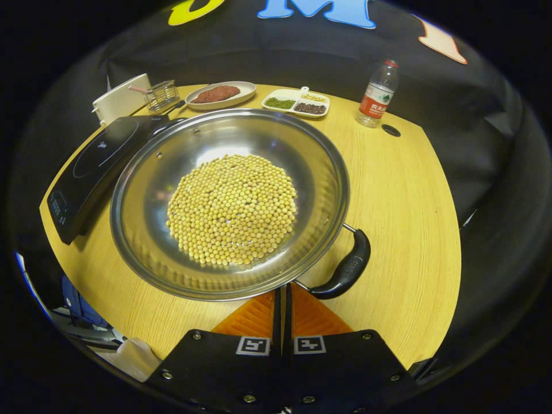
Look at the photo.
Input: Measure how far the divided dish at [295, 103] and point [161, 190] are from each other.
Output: Just about 37.1 centimeters.
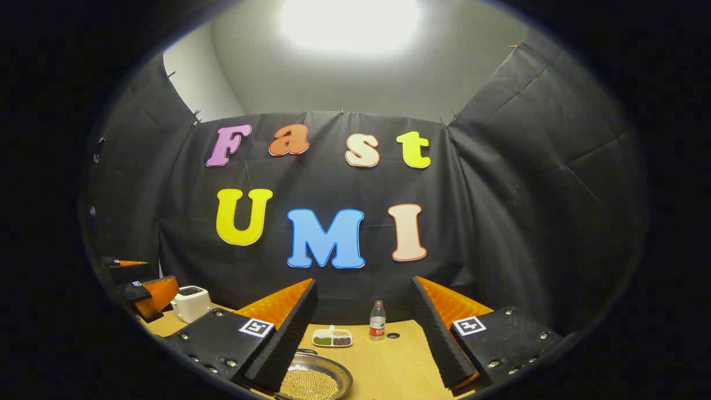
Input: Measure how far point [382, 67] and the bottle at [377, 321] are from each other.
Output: Just about 238.9 centimeters.
